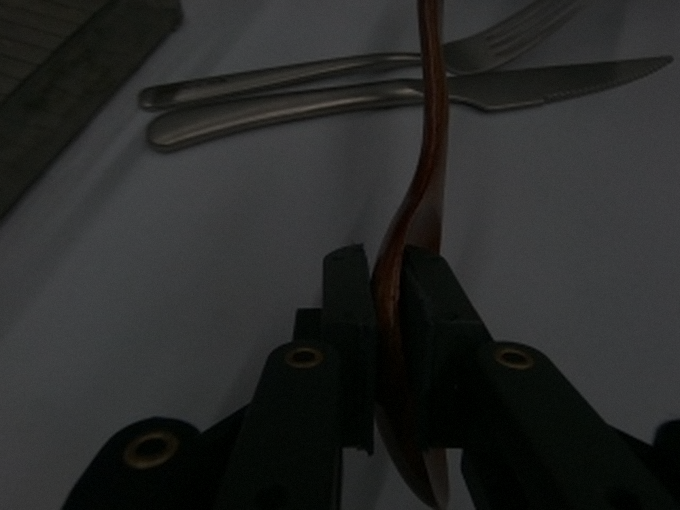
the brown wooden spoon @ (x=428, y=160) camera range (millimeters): 105
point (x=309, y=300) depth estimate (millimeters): 152
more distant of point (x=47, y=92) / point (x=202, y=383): point (x=47, y=92)
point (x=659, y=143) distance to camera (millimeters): 184
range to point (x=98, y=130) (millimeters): 188
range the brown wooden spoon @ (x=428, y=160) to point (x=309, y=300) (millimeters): 67
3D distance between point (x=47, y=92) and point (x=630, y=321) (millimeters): 216
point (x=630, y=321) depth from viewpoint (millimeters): 149
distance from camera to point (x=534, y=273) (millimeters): 157
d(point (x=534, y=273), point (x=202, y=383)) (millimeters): 114
